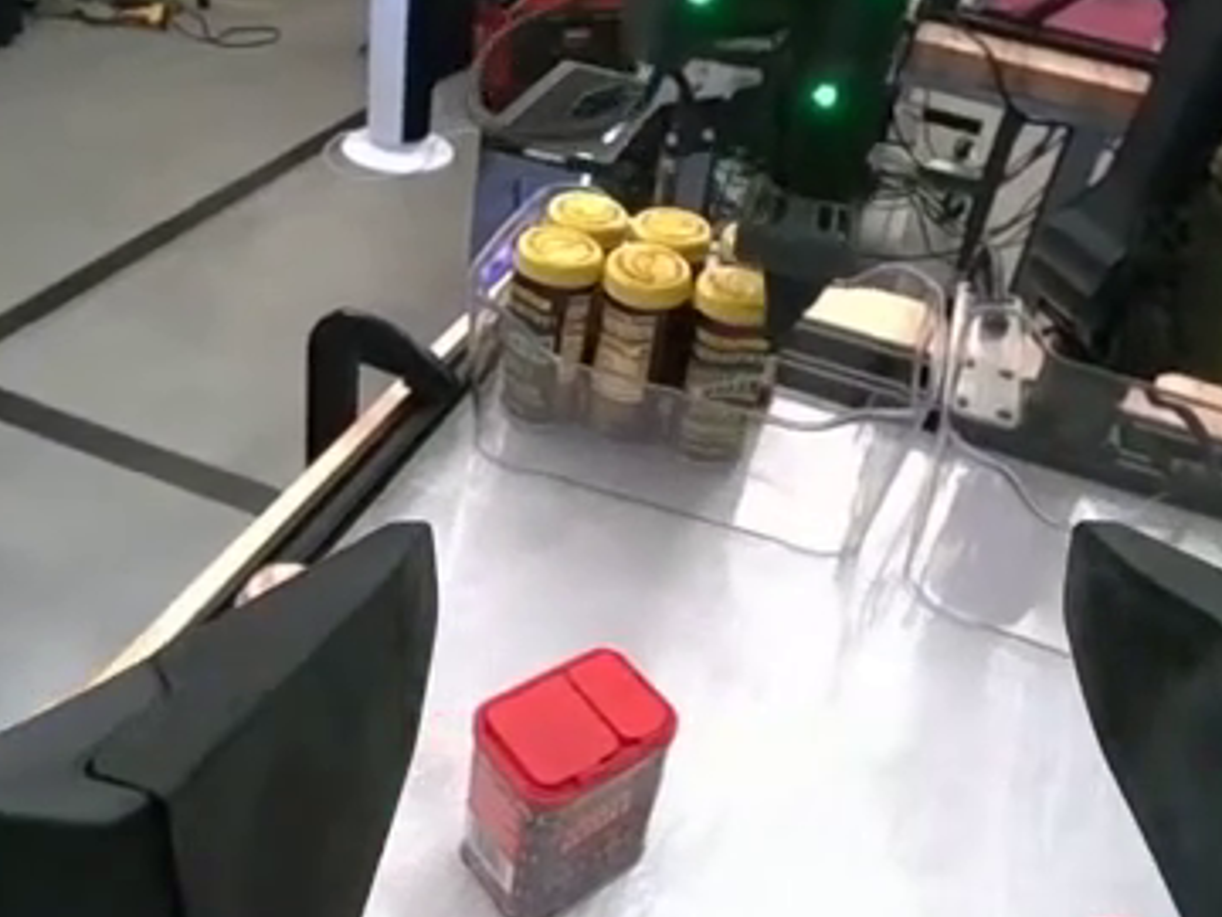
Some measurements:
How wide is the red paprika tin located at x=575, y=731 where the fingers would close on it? 9.6 cm
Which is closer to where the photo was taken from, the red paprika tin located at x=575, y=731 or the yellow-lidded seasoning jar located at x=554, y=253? The red paprika tin
